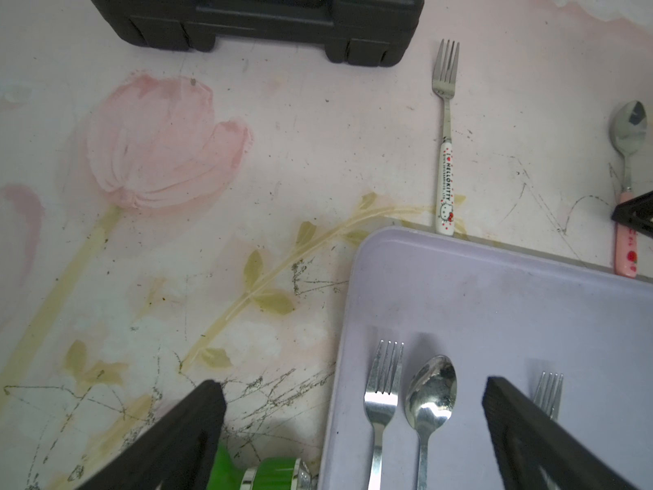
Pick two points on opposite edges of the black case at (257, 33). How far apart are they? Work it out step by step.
True size ≈ 22.5 cm
Edge pixels: (116, 33), (413, 33)
Size in pixels = 413 - 116 = 297 px
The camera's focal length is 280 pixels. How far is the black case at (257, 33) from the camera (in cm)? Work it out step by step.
Depth = focal length × true size / size in pixels = 280 × 22.5 / 297 = 21.2 cm
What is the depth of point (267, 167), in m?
0.220
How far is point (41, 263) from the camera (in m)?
0.180
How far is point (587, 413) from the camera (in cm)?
21.9
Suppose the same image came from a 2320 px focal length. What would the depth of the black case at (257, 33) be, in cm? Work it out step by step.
Depth = focal length × true size / size in pixels = 2320 × 22.5 / 297 = 175.8 cm
